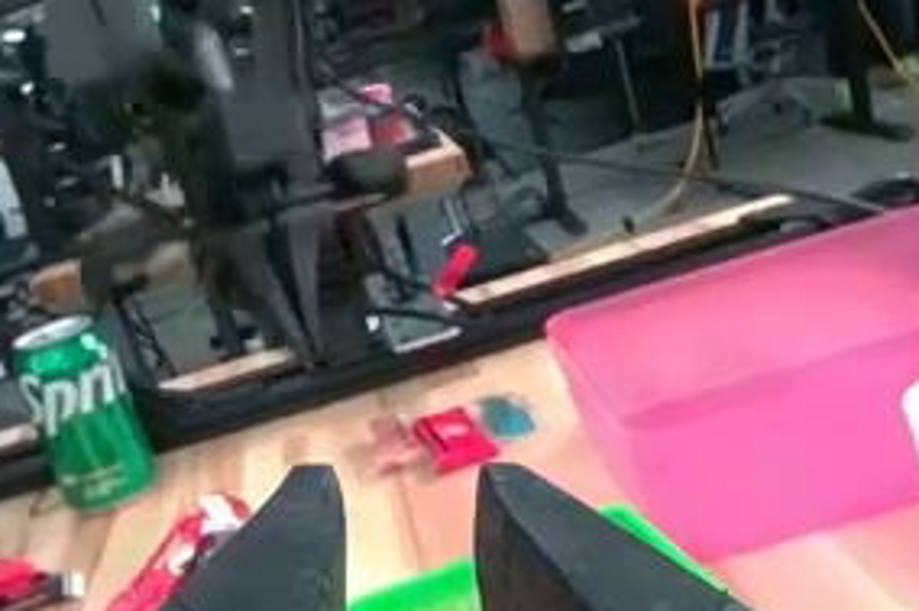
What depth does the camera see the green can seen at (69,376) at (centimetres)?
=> The depth is 67.0 cm.
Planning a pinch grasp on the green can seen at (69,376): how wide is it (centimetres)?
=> About 5.9 cm, judging by the image.
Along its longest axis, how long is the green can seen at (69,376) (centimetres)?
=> Around 12.5 cm long.
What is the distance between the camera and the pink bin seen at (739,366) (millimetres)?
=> That's 598 mm.
